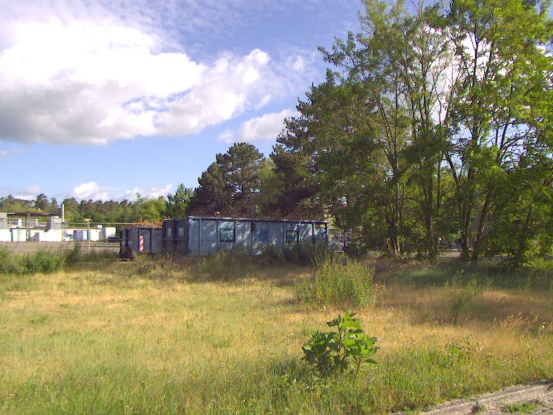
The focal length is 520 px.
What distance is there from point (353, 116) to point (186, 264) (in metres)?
8.08

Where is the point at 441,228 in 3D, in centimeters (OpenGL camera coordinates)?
(521, -64, -1643)

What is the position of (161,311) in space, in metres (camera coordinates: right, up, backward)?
(-2.01, -1.75, -9.04)

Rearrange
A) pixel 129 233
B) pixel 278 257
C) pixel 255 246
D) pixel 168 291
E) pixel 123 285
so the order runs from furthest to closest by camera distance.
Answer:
pixel 129 233
pixel 255 246
pixel 278 257
pixel 123 285
pixel 168 291

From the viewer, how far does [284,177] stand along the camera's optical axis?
2315 inches

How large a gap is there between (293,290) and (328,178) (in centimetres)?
890

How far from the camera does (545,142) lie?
559 inches

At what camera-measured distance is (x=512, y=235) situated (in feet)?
48.5

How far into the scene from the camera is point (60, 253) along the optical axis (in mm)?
15062

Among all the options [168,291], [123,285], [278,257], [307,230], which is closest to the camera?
[168,291]

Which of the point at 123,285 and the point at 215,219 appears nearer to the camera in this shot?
the point at 123,285

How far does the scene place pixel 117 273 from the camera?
14.7 metres

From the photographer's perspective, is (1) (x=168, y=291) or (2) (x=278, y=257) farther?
(2) (x=278, y=257)

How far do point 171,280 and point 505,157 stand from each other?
11.7 meters

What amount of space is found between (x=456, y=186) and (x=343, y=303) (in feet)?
32.0

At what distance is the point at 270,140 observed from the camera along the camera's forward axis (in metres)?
57.4

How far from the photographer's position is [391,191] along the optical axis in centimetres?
1776

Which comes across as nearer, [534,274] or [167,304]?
[167,304]

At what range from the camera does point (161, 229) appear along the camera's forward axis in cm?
2075

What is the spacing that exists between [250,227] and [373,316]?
39.3 feet

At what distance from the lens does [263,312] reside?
29.7ft

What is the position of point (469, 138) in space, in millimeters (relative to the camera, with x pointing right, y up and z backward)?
(5807, 2002, -15715)

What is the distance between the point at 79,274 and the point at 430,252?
11017mm
